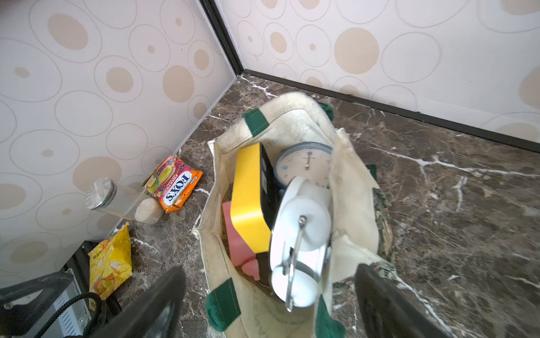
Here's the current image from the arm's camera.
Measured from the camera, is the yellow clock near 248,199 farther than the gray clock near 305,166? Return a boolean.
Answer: False
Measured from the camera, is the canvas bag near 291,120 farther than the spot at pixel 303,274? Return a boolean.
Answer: True
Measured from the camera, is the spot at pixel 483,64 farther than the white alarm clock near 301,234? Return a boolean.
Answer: True
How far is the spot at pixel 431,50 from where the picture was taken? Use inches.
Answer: Approx. 14 inches
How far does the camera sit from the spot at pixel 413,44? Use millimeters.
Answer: Approx. 368 millimeters
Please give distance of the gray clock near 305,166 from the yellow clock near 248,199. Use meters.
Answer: Approx. 0.10 meters
